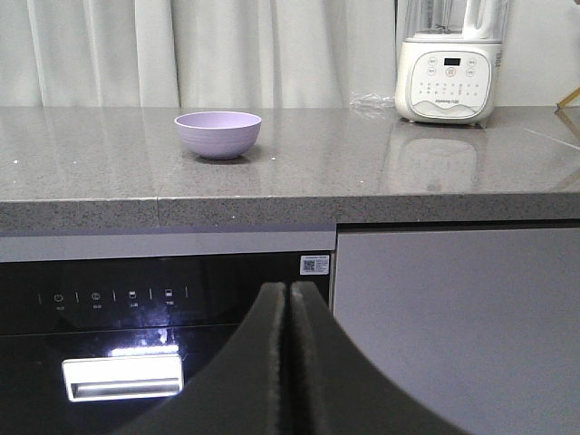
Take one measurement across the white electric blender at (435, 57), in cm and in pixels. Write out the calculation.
Actual size ≈ 19.5 cm
Edge pixels: (400, 53), (499, 65)
Size in pixels = √((499 - 400)² + (65 - 53)²) = 100 px
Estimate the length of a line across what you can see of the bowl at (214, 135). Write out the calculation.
Actual size ≈ 11.6 cm
Edge pixels: (179, 135), (257, 135)
Size in pixels = 257 - 179 = 78 px
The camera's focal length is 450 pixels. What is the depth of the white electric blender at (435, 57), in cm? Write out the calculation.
Depth = focal length · actual size / size in pixels = 450 · 19.5 / 100 = 87.8 cm
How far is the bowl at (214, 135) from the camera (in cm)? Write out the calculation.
Depth = focal length · actual size / size in pixels = 450 · 11.6 / 78 = 66.9 cm
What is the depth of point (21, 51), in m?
1.071
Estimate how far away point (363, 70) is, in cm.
117.1
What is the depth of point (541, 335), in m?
0.698
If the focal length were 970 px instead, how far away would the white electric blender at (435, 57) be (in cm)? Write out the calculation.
Depth = focal length · actual size / size in pixels = 970 · 19.5 / 100 = 189.2 cm
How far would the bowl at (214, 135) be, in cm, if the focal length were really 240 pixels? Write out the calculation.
Depth = focal length · actual size / size in pixels = 240 · 11.6 / 78 = 35.7 cm
